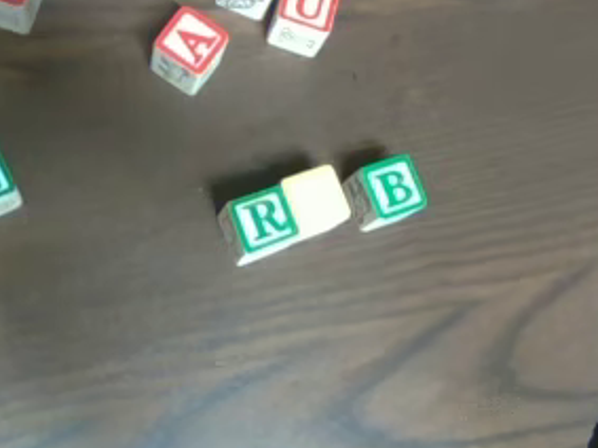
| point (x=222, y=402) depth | 14 inches |
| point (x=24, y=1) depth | 13 inches |
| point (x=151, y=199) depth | 14 inches |
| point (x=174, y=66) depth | 14 inches |
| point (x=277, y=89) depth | 15 inches |
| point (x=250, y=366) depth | 14 inches |
